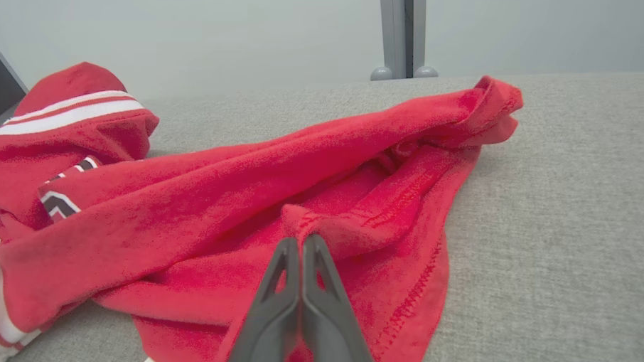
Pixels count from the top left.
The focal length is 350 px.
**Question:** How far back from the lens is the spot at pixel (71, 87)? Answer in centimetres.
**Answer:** 20.4

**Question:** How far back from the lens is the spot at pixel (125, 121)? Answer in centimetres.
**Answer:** 20.9

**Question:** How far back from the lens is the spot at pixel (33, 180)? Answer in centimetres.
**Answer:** 18.1

